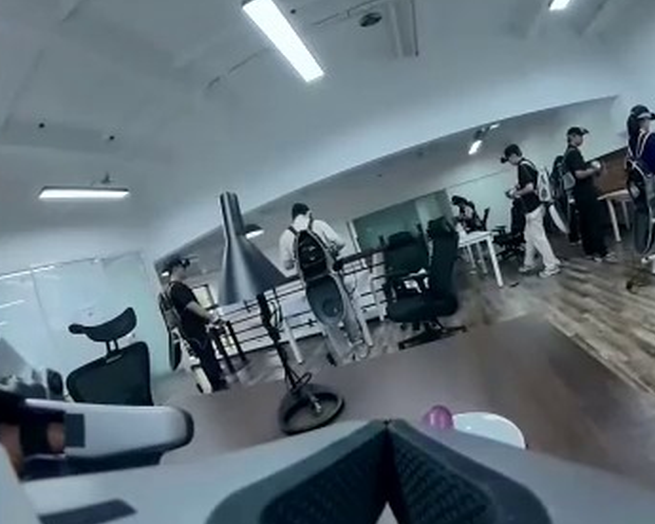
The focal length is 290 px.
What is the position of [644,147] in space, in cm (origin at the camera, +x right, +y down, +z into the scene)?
(245.3, -102.7, 137.3)

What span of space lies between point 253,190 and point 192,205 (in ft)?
3.928

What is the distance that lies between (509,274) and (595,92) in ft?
9.741

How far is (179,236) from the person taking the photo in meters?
5.093

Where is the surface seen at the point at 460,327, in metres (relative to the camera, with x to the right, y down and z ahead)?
(1.228, 0.612, 2.437)

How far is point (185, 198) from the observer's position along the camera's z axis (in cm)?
483.7

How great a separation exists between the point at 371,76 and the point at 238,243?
3.989 m

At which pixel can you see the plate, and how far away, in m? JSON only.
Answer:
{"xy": [496, 428], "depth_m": 0.300}

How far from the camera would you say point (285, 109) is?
13.076 ft

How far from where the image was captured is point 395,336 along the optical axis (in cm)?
298.6

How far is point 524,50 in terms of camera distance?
2898 mm

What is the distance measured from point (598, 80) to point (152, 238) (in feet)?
25.108

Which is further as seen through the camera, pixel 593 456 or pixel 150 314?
pixel 150 314

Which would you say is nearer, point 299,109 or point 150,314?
point 299,109

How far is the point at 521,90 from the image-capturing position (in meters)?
3.038

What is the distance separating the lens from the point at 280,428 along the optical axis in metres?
0.555

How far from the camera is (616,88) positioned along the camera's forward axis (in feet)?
8.011

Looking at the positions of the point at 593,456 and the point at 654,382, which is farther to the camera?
the point at 654,382
